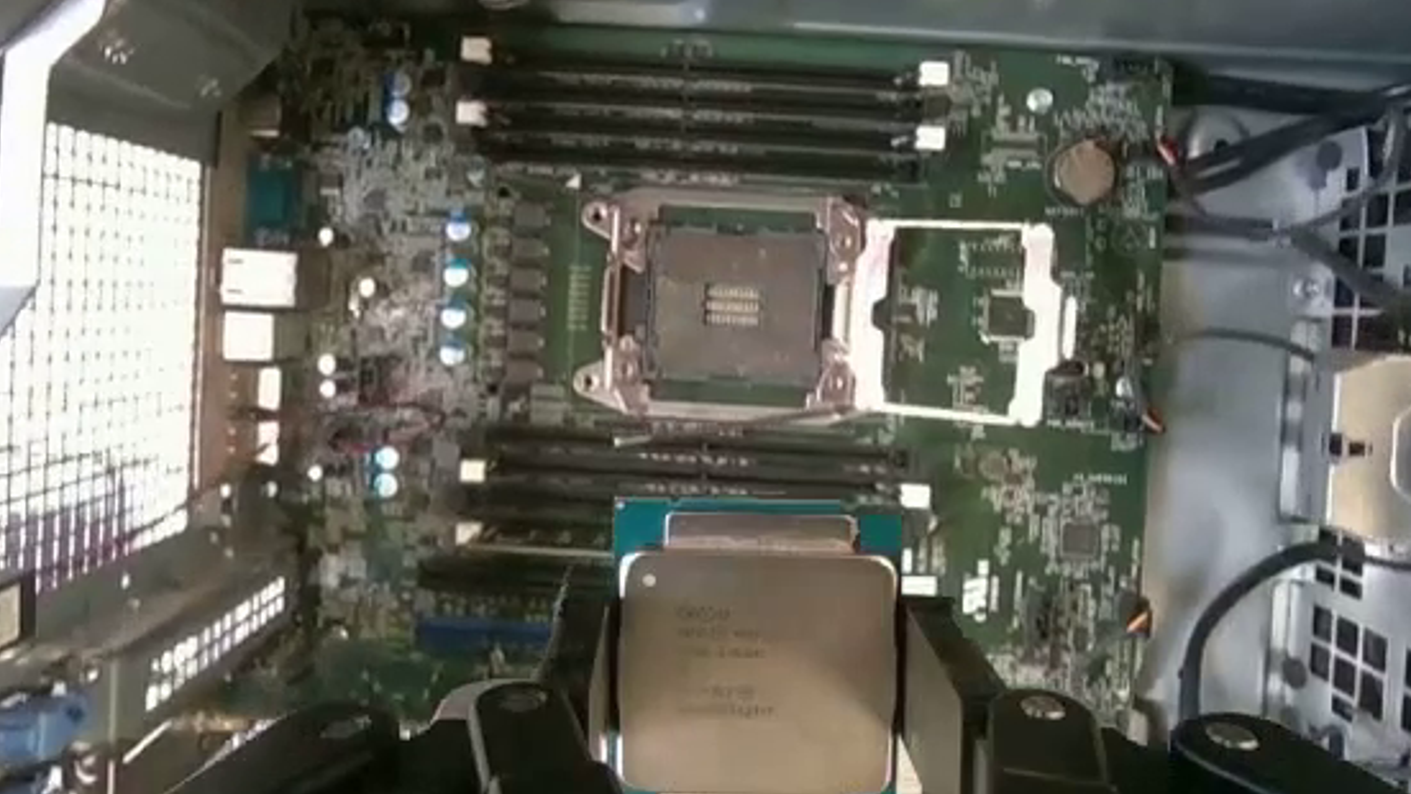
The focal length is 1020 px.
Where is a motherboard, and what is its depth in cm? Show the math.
Location: (638, 259)
Edge pixels: (308, 368), (1145, 381)
Size in pixels = √((1145 − 308)² + (381 − 368)²) = 837 px
True size ≈ 28.1 cm
Distance = focal length × true size ÷ size in pixels = 1020 × 28.1 ÷ 837 = 34.2 cm
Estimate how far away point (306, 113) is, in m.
0.337
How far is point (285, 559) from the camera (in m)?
0.336
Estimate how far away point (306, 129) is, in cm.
33.7
